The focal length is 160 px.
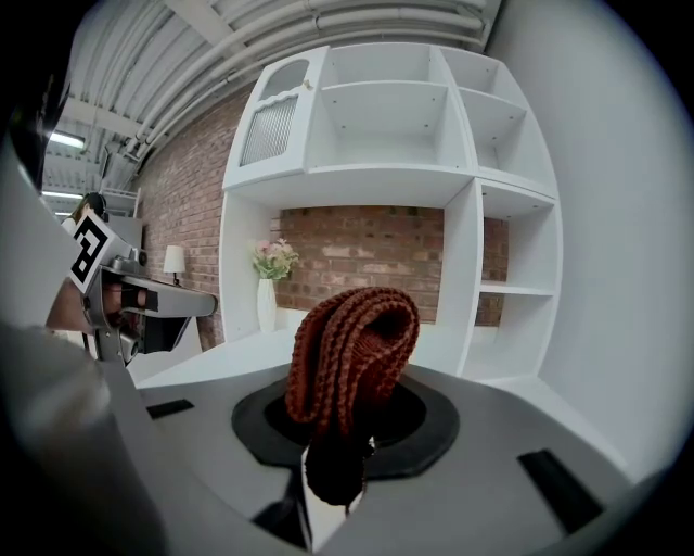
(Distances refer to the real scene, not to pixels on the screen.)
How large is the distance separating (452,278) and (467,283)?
0.315 feet

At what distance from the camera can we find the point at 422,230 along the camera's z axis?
608mm

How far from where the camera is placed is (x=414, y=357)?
47.0cm

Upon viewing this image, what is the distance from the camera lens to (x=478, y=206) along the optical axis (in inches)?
11.64

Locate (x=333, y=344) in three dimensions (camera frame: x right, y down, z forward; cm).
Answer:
(-0.6, 2.7, 6.1)

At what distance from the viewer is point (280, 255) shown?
575 mm

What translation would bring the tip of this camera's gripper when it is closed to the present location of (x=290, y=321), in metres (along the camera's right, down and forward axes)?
(-0.242, 0.142, 0.554)

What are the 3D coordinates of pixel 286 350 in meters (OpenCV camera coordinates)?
(-0.203, 0.243, 0.491)

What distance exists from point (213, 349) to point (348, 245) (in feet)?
2.05

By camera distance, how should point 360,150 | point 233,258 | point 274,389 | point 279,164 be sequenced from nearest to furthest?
point 274,389 < point 279,164 < point 233,258 < point 360,150

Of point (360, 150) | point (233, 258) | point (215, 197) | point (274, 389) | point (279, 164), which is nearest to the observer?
point (274, 389)

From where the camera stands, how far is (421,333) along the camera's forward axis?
21.36 inches

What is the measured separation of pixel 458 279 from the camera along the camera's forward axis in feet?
1.31

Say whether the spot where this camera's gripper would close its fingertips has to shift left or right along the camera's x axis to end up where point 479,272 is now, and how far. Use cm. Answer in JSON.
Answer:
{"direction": "right", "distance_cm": 29.6}

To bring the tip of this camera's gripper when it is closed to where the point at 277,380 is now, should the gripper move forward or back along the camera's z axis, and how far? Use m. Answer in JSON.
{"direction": "back", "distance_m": 0.036}

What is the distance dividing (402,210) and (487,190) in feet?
1.12

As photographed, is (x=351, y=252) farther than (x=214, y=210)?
No

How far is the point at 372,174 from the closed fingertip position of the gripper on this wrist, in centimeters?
39.7

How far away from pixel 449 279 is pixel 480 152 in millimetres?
558

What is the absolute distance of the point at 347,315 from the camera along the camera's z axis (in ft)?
0.21

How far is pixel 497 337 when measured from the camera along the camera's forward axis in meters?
0.48

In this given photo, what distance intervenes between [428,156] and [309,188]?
0.47 meters

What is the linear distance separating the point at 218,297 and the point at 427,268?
1.17 m

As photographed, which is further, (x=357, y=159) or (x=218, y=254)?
(x=218, y=254)

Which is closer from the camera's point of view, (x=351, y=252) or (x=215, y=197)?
(x=351, y=252)

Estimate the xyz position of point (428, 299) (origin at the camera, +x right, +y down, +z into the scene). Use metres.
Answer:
(0.324, 0.094, 0.622)

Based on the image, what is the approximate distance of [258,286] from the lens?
62.0cm
